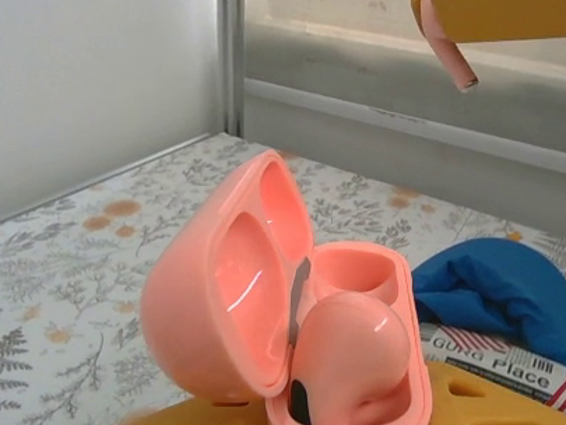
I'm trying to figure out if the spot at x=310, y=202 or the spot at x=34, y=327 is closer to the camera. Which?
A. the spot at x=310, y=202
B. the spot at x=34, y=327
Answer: B
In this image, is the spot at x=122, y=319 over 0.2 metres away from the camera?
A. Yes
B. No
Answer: A
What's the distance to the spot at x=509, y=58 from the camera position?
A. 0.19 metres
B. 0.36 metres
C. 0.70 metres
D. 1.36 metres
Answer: C
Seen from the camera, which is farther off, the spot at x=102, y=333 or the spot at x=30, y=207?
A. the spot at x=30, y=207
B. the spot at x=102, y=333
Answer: A
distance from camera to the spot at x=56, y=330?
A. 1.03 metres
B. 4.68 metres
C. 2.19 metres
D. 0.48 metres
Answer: D
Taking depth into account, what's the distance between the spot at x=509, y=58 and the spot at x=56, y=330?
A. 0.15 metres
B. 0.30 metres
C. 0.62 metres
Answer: C
